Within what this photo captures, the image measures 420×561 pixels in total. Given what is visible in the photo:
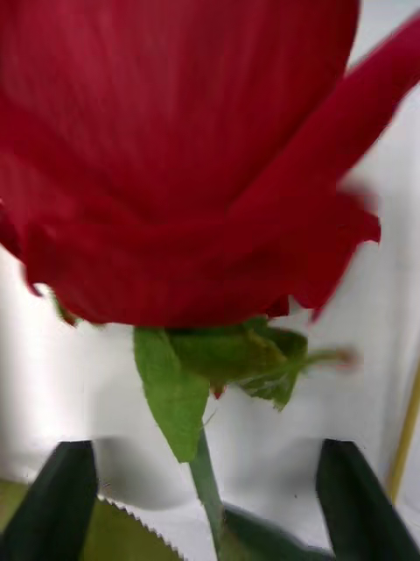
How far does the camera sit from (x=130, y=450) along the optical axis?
0.375ft

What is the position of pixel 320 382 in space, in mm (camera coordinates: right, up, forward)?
(35, -31, 105)

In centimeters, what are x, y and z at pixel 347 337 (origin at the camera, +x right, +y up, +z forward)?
(4.2, -1.7, 10.3)

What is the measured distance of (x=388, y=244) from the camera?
0.326 ft

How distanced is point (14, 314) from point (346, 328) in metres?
0.11

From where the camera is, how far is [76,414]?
0.12 meters

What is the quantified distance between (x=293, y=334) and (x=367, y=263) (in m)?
0.03

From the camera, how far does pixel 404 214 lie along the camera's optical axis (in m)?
0.10

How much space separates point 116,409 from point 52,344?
3.1 centimetres

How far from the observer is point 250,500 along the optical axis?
11.1cm

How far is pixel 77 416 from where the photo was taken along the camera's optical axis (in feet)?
0.38

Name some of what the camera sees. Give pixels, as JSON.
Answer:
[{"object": "red flower", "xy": [176, 148]}]

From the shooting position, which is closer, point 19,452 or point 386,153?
point 386,153

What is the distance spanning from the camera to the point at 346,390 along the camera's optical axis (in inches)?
4.11

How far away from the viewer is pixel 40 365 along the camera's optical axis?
11.5 cm

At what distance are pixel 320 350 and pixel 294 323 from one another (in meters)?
0.01

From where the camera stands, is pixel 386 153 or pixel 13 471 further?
pixel 13 471
